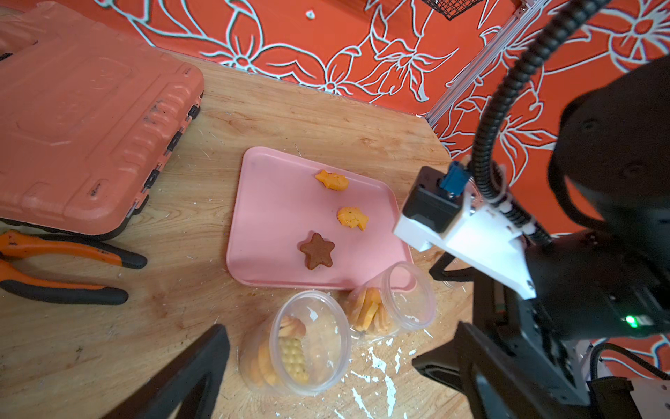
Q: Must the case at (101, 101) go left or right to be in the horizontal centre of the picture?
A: Right
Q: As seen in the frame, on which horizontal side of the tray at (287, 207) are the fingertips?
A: Right
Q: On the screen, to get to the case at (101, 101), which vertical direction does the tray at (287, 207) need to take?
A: Up
